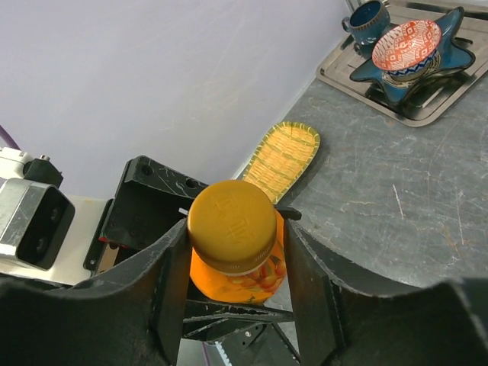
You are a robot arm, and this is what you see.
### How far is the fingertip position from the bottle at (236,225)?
2.0 cm in a straight line.

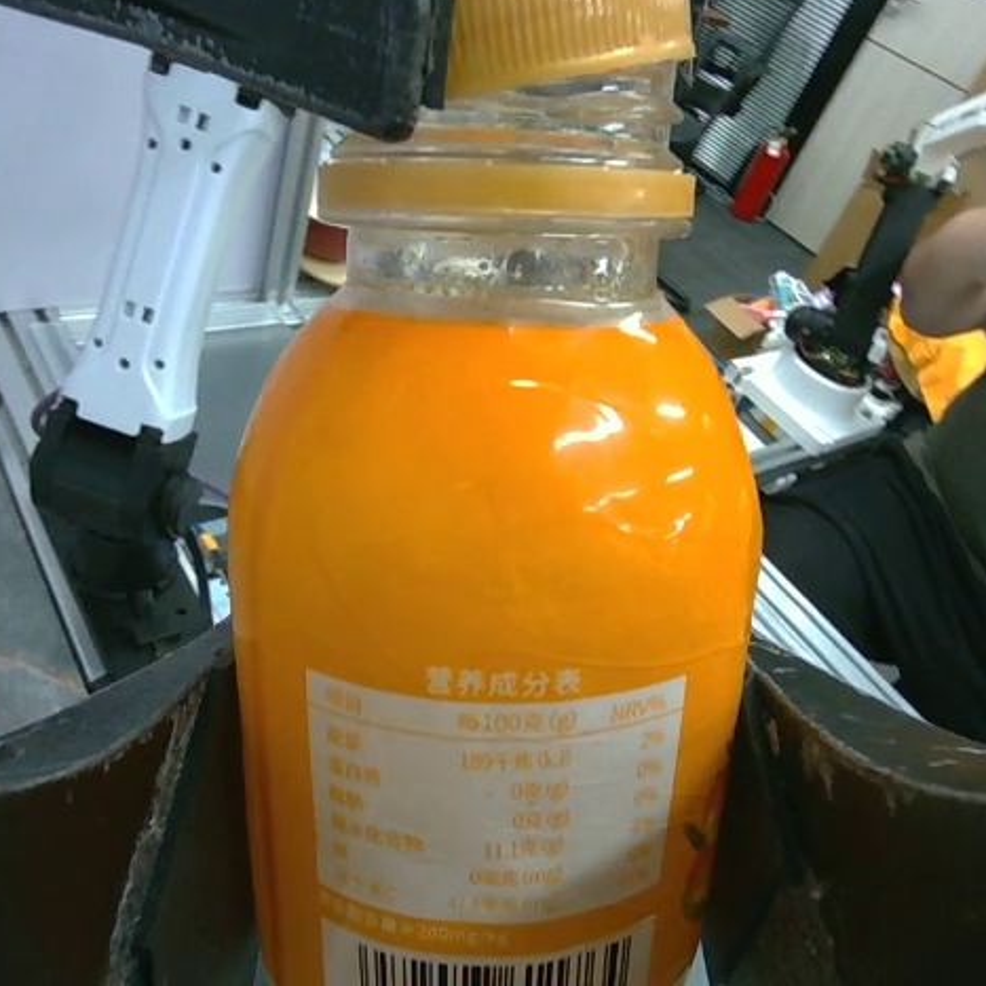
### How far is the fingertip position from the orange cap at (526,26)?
9.6 cm in a straight line.

